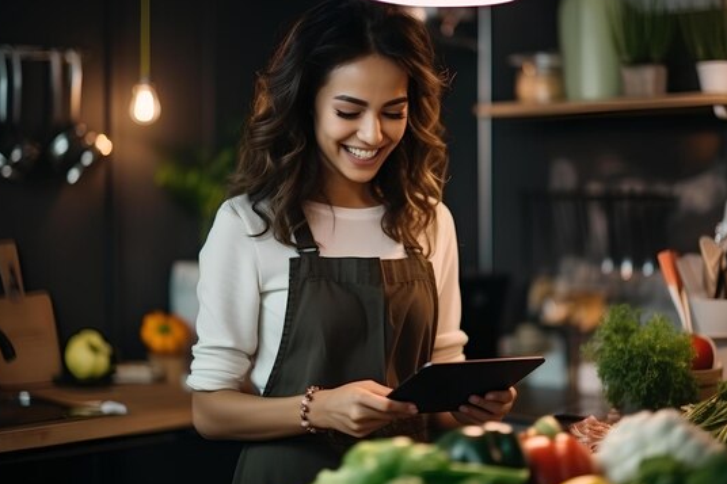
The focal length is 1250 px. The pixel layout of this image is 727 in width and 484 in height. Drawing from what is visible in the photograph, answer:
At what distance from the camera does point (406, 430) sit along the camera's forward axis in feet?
9.15

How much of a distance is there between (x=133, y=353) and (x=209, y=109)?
1.03 m

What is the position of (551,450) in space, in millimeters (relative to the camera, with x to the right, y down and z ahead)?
(263, 292, 1754)

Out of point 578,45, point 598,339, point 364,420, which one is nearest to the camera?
point 364,420

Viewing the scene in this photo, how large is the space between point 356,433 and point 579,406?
5.43ft

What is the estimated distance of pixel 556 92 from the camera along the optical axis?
4168 mm

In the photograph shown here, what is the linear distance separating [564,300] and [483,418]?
6.26 ft

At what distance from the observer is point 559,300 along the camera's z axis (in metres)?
4.44

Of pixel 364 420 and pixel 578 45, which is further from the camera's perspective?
pixel 578 45

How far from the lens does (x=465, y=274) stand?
443 centimetres

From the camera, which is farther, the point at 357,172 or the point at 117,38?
the point at 117,38

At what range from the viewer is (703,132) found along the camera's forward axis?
404 centimetres

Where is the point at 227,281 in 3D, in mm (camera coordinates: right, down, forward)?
(-286, 83, 2628)

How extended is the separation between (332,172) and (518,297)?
191 cm

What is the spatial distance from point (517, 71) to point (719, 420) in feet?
7.20

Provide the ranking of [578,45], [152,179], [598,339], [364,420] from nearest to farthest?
[364,420] → [598,339] → [578,45] → [152,179]

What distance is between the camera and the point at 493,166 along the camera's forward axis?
15.2 feet

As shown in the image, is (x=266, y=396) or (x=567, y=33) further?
(x=567, y=33)

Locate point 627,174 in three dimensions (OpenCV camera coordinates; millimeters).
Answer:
(901, -232, 4279)

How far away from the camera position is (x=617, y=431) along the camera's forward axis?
6.01 feet

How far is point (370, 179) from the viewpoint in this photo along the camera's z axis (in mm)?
2859

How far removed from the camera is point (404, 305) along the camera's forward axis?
275cm

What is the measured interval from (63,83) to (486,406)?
247 centimetres
